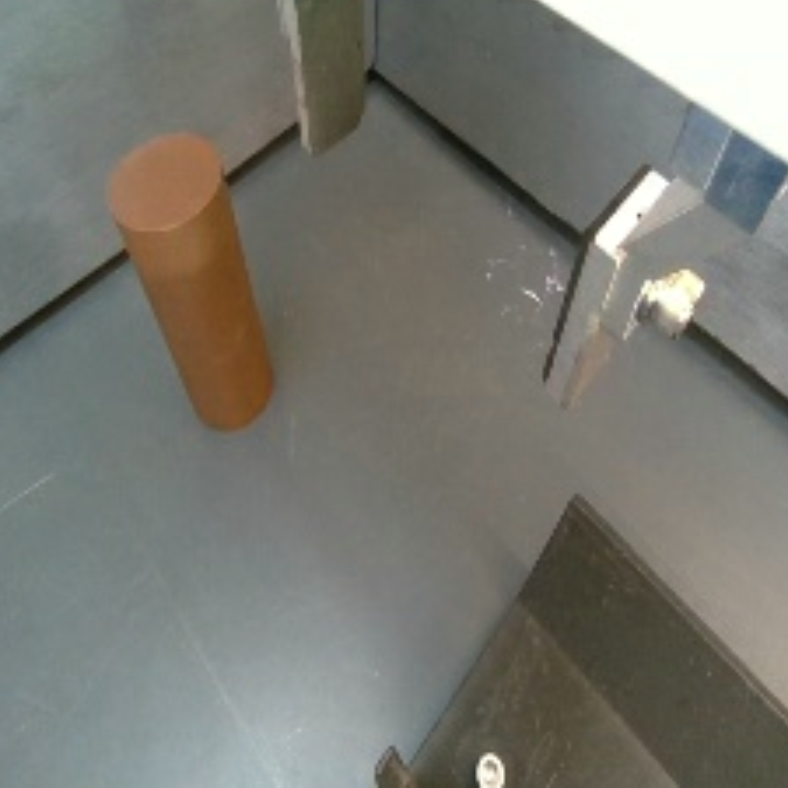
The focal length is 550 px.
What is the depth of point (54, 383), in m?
0.28
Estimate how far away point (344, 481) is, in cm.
25.3
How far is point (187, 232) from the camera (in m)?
0.19
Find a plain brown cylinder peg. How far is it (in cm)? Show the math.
Location: (169, 201)
Opposite edges: (149, 295), (248, 270)
Apparent span = √((248 − 149)² + (295 − 270)²) = 102 px
Physical span ≈ 3.8 cm
Distance from the camera = focal length × physical span / apparent span = 550 × 3.8 / 102 = 20.5 cm
